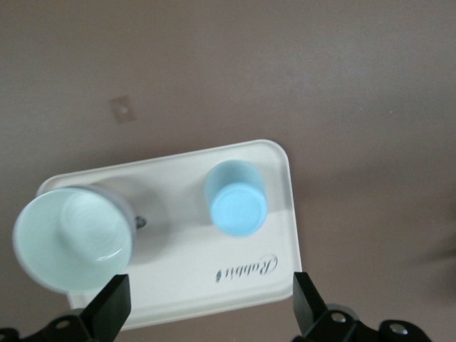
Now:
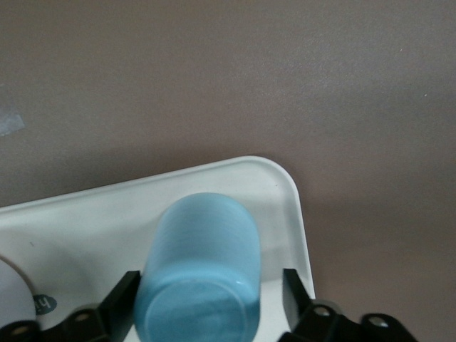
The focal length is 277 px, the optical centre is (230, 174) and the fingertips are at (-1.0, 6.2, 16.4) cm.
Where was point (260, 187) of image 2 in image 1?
[266, 158]
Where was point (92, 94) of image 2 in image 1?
[177, 101]
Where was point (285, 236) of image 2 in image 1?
[280, 186]
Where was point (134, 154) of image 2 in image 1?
[197, 136]
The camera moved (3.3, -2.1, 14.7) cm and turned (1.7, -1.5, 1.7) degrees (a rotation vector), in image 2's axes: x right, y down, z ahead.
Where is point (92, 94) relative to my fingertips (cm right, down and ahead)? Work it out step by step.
Match in image 1: (177, 101)
Lens distortion: small
Without the rotation = (177, 101) rotated by (-1.7, 1.5, -1.7) degrees = (183, 112)
Shift in x = 183 - 92 = 91 px
Pixels from centre = 183 - 230 = -47 px
Depth = (focal length * move right - pixels from centre * move ahead) / shift = (277 * 3.3 - (-47) * 14.7) / 91 = (914.1 - (-690.9)) / 91 = 1605 / 91 = 17.6 cm
Right of the camera = (x - centre x) * depth / focal length = (92 - 230) * 17.6 / 277 = -8.8 cm
Down from the camera = (y - centre y) * depth / focal length = (94 - 174) * 17.6 / 277 = -5.1 cm
Offset = (right, down, depth) - fingertips = (-8.8, -5.1, 17.6) - (-1.0, 6.2, 16.4) = (-7.8, -11.3, 1.2) cm
Between the fingers? no
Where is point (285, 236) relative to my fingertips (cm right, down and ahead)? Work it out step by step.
Match in image 1: (280, 186)
Lens distortion: small
Without the rotation = (280, 186) rotated by (-1.7, 1.5, -1.7) degrees = (288, 193)
Shift in y = 193 - 236 = -43 px
Pixels from centre = 193 - 174 = 19 px
Depth = (focal length * move down - pixels from centre * move ahead) / shift = (277 * (-2.1) - 19 * 14.7) / (-43) = (-581.7 - 279.3) / (-43) = -861 / (-43) = 20.0 cm
Right of the camera = (x - centre x) * depth / focal length = (285 - 230) * 20.0 / 277 = 4.0 cm
Down from the camera = (y - centre y) * depth / focal length = (236 - 174) * 20.0 / 277 = 4.5 cm
Offset = (right, down, depth) - fingertips = (4.0, 4.5, 20.0) - (-1.0, 6.2, 16.4) = (5.0, -1.7, 3.6) cm
Between the fingers? no
